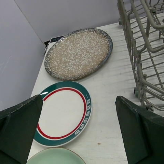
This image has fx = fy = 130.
How far forward, along the gripper's axis, is the teal-rimmed plate @ (63, 112) from the tips of the jaws? Answer in metres. No need to be exact. 0.10 m
left or right for the teal-rimmed plate @ (63, 112) left
